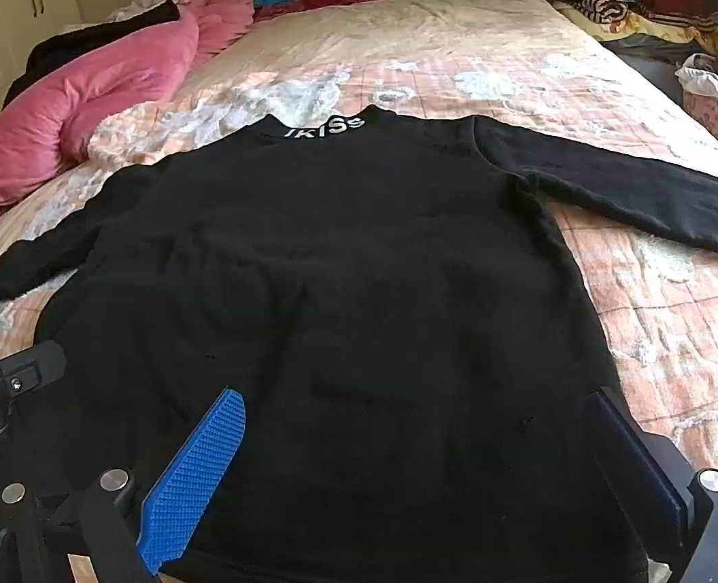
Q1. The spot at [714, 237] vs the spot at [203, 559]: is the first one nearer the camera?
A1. no

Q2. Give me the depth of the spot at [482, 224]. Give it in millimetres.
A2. 284 millimeters

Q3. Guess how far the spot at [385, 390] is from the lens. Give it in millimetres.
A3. 217 millimeters

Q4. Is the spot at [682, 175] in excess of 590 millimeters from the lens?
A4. no

